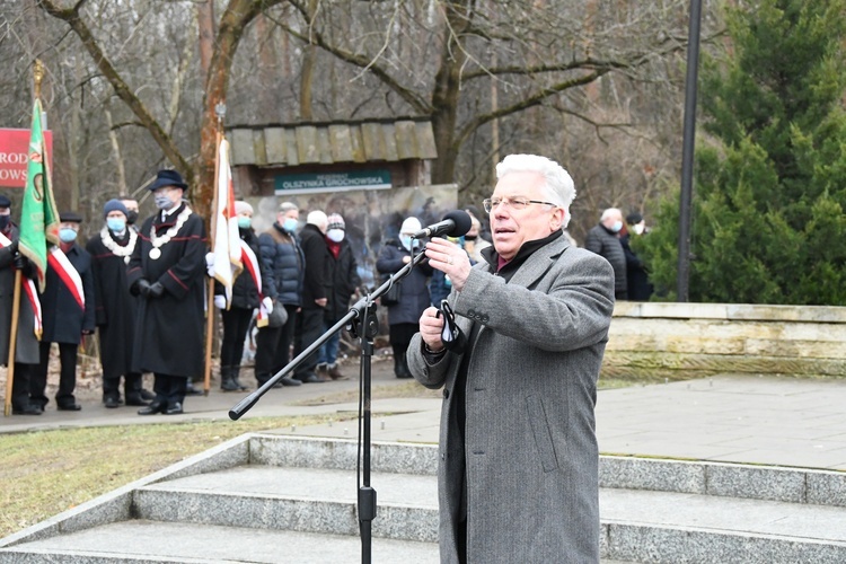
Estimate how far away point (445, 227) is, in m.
4.379
